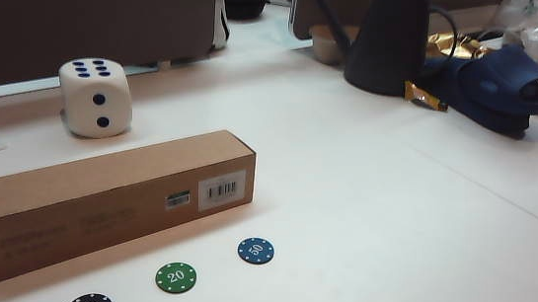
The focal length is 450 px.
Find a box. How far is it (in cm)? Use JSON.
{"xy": [18, 223], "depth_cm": 38.6}
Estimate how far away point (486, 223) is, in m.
0.555
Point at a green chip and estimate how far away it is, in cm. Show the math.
Pixel: (176, 277)
Endpoints: (156, 277), (195, 277)
Size in the image = 195 - 156 = 39 px
Real size: about 3.7 cm
Depth = focal length * real size / size in the image = 450 * 3.7 / 39 = 42.7 cm
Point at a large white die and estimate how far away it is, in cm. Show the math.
Pixel: (95, 89)
Endpoints: (90, 58), (102, 136)
Size in the image = sqrt((102 - 90)^2 + (136 - 58)^2) = 79 px
Real size: about 10.7 cm
Depth = focal length * real size / size in the image = 450 * 10.7 / 79 = 60.9 cm
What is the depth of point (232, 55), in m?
0.921
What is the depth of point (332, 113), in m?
0.756
